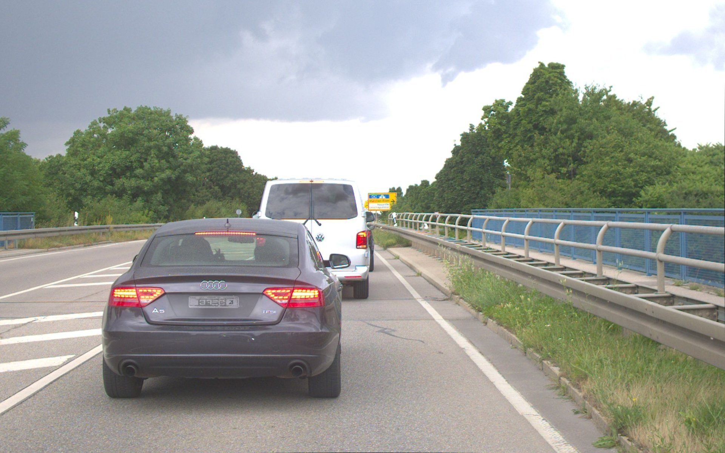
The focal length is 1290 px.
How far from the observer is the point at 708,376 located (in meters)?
9.07

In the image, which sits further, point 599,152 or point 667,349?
point 599,152

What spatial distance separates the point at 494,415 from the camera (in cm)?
939

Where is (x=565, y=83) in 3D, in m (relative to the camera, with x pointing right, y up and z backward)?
(8.63, 5.77, -54.29)

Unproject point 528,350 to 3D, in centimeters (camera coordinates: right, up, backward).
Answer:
(175, -132, -1339)

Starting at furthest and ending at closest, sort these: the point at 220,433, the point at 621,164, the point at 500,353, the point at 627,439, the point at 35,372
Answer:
1. the point at 621,164
2. the point at 500,353
3. the point at 35,372
4. the point at 220,433
5. the point at 627,439

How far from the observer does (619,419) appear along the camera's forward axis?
27.1ft

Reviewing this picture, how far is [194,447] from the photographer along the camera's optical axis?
26.6 ft

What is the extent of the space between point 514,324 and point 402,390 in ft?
14.9

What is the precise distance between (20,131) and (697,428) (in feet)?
149

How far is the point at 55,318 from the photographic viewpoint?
17.2 m

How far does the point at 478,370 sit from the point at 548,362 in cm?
64

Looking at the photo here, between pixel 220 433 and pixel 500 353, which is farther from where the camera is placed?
pixel 500 353

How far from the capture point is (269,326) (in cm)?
904

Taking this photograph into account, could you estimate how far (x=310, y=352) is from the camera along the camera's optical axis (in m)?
9.15

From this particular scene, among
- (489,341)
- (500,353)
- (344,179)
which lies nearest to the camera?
(500,353)

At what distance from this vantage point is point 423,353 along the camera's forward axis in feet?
43.4

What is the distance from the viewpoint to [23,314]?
58.3ft

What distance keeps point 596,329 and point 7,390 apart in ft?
17.4

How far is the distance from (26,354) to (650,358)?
650 cm

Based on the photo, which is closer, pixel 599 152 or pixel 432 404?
pixel 432 404

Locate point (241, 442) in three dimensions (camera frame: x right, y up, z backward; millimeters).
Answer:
(-760, -1410, -8303)

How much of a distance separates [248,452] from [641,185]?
41.5m
